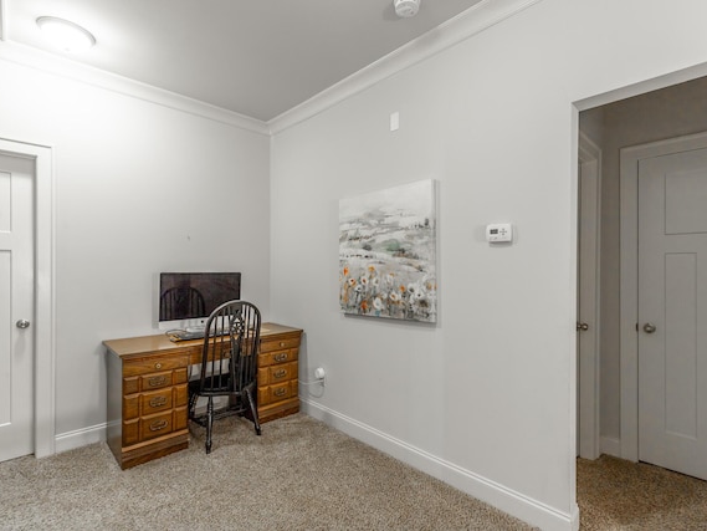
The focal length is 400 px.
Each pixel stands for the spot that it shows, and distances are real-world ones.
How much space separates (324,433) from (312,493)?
2.51 feet

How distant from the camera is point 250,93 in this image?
10.4 ft

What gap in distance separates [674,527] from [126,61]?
4126mm

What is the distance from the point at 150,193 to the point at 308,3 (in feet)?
6.17

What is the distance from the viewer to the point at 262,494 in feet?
7.20

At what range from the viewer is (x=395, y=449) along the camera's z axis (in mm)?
2575

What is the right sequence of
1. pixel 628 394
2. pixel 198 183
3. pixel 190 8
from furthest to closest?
pixel 198 183 → pixel 628 394 → pixel 190 8

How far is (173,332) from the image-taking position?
309cm

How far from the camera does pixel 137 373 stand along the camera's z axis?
2519 mm

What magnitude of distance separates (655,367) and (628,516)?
97 centimetres

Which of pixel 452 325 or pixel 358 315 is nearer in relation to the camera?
pixel 452 325

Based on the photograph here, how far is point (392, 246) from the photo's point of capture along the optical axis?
8.44ft

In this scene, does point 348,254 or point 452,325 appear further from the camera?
point 348,254

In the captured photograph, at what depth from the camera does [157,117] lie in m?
3.16

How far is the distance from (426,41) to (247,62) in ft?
3.93

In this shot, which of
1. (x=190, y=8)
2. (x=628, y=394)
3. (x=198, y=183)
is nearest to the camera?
(x=190, y=8)

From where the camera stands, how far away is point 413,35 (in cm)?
236

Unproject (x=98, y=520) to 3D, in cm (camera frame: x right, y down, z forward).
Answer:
(-125, 125, 200)

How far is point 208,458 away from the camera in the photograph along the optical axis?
2599 millimetres

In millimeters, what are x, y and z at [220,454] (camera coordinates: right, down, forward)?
(-869, 1242, 2643)

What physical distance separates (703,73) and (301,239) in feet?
8.94

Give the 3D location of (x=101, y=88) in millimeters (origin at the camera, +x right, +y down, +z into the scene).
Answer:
(-1786, -1254, 2892)

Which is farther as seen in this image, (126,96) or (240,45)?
(126,96)
